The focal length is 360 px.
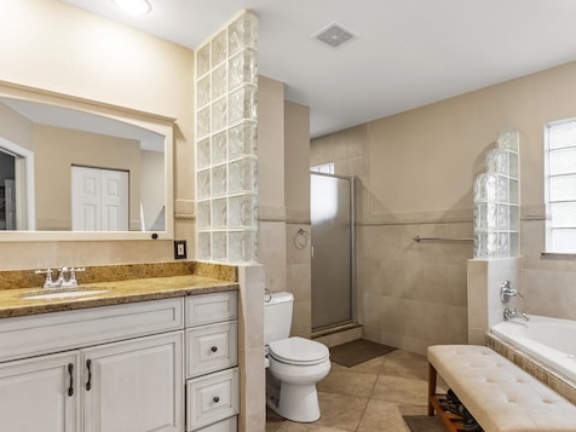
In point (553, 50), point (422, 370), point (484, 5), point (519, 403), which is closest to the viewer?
point (519, 403)

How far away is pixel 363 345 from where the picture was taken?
3.63 metres

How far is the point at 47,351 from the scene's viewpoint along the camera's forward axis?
1.57m

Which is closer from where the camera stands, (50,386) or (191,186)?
(50,386)

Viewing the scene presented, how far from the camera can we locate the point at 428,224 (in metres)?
3.27

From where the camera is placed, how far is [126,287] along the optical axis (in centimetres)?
200

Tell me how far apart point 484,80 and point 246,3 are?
6.51 ft

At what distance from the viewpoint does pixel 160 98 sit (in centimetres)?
242

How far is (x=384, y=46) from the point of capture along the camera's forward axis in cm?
235

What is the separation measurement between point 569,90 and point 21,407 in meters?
3.61

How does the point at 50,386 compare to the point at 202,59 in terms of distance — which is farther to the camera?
the point at 202,59

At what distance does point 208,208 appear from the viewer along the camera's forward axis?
7.79 ft

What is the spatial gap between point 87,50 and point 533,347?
303cm

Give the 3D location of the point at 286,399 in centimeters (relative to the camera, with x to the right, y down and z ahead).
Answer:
(0, 116, 227)

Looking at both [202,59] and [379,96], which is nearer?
[202,59]

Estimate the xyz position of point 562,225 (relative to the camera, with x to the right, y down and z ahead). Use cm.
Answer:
(209, 7, 251)

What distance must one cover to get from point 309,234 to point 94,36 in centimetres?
213

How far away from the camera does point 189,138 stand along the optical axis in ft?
8.24

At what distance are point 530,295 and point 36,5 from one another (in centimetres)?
365

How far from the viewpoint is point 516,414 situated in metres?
1.34

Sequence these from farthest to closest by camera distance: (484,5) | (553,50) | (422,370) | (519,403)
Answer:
(422,370), (553,50), (484,5), (519,403)

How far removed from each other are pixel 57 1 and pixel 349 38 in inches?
64.9

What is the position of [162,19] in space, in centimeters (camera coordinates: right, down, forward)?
(-73, -116, 221)
